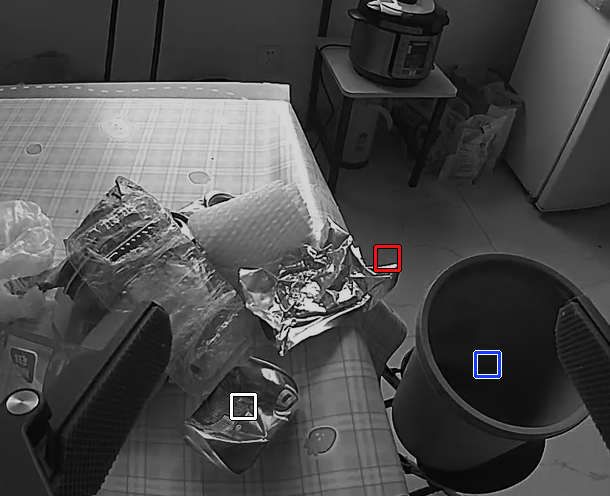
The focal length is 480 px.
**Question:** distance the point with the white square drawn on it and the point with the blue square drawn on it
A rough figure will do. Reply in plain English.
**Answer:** The Euclidean distance from the point with the white square drawn on it to the point with the blue square drawn on it measures 0.5 m.

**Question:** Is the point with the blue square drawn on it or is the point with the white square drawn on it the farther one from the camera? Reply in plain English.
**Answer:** In this photo, of the point with the blue square drawn on it and the point with the white square drawn on it, the more distant one is the point with the blue square drawn on it.

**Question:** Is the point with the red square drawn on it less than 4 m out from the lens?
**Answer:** Yes.

